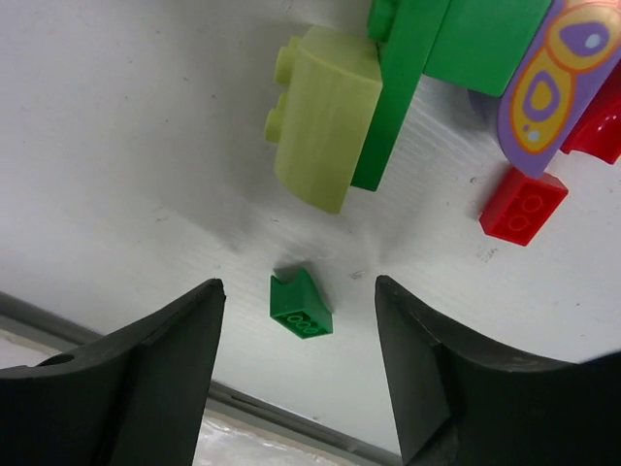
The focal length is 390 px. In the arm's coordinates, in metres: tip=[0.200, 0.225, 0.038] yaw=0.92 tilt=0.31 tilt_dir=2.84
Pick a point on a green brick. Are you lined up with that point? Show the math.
Green brick: pixel (298, 308)
Where the gripper would land: (304, 261)
Error right in the picture: about 0.000 m
Error up in the picture: about -0.011 m
Picture right, in the arm's axes = (cos(yaw), sin(yaw)) = (cos(0.92), sin(0.92)) = (0.606, 0.796)
Picture up, in the arm's axes = (-sin(yaw), cos(yaw)) = (-0.796, 0.606)
Move = error right * picture right + error up * picture up = 0.000 * (0.606, 0.796) + (-0.011) * (-0.796, 0.606) = (0.009, -0.007) m
New position = tip + move = (0.200, 0.225) + (0.009, -0.007) = (0.209, 0.218) m
Length of the move = sqrt(0.009^2 + (-0.007)^2) = 0.011 m
Lined up (within 0.02 m)? 0.011 < 0.02, so yes
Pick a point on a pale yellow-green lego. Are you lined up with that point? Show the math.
Pale yellow-green lego: pixel (317, 123)
Where the gripper would land: (304, 261)
Error right in the picture: about 0.011 m
Error up in the picture: about 0.073 m
Picture right, in the arm's axes = (cos(yaw), sin(yaw)) = (cos(0.92), sin(0.92)) = (0.606, 0.796)
Picture up, in the arm's axes = (-sin(yaw), cos(yaw)) = (-0.796, 0.606)
Move = error right * picture right + error up * picture up = 0.011 * (0.606, 0.796) + 0.073 * (-0.796, 0.606) = (-0.051, 0.053) m
New position = tip + move = (0.200, 0.225) + (-0.051, 0.053) = (0.149, 0.278) m
Length of the move = sqrt((-0.051)^2 + 0.053^2) = 0.074 m
Lined up (within 0.02 m)? 0.074 >= 0.02, so no
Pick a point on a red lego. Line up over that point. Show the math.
Red lego: pixel (525, 201)
Where the gripper would land: (304, 261)
Error right in the picture: about 0.075 m
Error up in the picture: about 0.039 m
Picture right, in the arm's axes = (cos(yaw), sin(yaw)) = (cos(0.92), sin(0.92)) = (0.606, 0.796)
Picture up, in the arm's axes = (-sin(yaw), cos(yaw)) = (-0.796, 0.606)
Move = error right * picture right + error up * picture up = 0.075 * (0.606, 0.796) + 0.039 * (-0.796, 0.606) = (0.014, 0.083) m
New position = tip + move = (0.200, 0.225) + (0.014, 0.083) = (0.214, 0.308) m
Length of the move = sqrt(0.014^2 + 0.083^2) = 0.084 m
Lined up already (within 0.02 m)? 0.084 >= 0.02, so no
